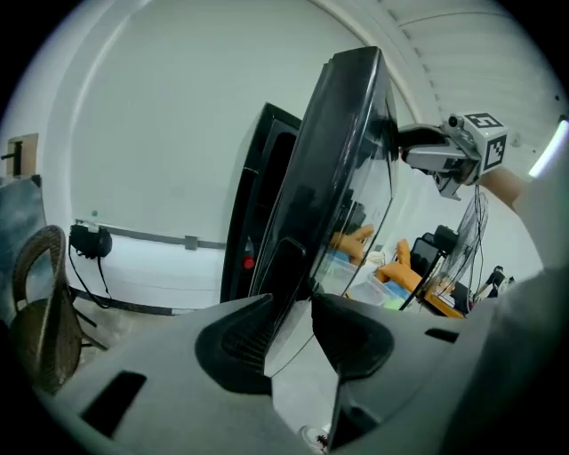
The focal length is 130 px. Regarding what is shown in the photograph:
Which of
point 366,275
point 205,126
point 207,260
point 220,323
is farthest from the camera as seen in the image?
point 366,275

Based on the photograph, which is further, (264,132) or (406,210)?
(406,210)

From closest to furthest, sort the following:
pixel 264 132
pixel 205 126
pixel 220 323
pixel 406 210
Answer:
pixel 220 323 < pixel 264 132 < pixel 205 126 < pixel 406 210

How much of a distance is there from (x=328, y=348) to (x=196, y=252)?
93.1 centimetres

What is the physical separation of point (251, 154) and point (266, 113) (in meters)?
0.07

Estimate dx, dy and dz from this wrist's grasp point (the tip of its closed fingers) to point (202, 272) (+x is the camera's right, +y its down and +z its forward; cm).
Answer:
(-50.6, 20.5, 57.2)

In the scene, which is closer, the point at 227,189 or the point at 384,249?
the point at 227,189

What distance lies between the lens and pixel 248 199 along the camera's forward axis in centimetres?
20.6

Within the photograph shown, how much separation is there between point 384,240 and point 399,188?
843mm

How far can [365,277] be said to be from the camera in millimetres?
1555

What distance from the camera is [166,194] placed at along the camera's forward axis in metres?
0.58

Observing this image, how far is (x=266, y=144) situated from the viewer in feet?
0.60

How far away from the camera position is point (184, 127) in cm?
47.5

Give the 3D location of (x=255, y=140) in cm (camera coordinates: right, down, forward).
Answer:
(-4.8, -12.9, 17.5)

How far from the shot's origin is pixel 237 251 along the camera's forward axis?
0.772ft

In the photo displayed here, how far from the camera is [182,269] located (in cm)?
62.9

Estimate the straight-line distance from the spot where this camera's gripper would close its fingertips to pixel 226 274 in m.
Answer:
0.19

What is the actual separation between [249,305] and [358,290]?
1.74 meters

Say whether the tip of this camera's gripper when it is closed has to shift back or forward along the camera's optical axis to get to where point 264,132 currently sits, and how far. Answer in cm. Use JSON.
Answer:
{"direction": "forward", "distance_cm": 6.5}

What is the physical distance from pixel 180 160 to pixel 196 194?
0.20 m

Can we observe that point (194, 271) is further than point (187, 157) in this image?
Yes

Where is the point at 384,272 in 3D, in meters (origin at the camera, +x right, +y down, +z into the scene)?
(1.259, 0.582, 1.492)

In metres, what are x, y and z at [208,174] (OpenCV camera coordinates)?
(-0.436, -0.293, 0.646)

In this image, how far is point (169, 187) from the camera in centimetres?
57.3

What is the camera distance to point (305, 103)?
25.99 inches

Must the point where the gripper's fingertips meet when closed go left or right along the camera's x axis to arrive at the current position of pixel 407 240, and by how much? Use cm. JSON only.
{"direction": "right", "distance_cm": 196.1}

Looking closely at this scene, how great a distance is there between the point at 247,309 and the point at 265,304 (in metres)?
0.02
